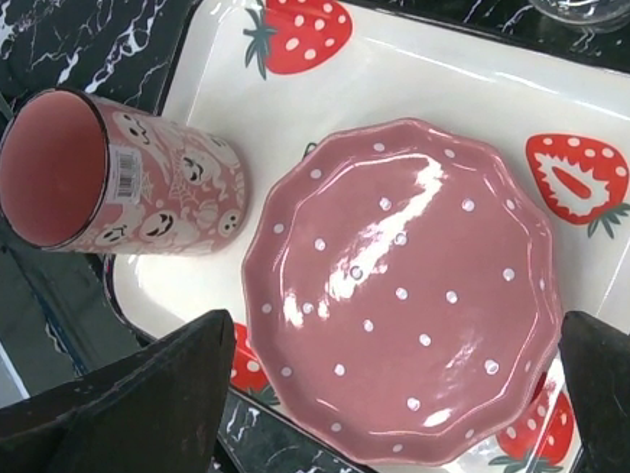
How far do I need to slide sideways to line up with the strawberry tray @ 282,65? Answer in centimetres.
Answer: 7.8 centimetres to the left
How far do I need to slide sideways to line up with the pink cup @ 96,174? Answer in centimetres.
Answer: 15.1 centimetres to the left
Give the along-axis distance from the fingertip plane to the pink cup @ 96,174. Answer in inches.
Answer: about 5.1 inches
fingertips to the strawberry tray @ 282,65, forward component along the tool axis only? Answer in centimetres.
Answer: about 25.9 centimetres
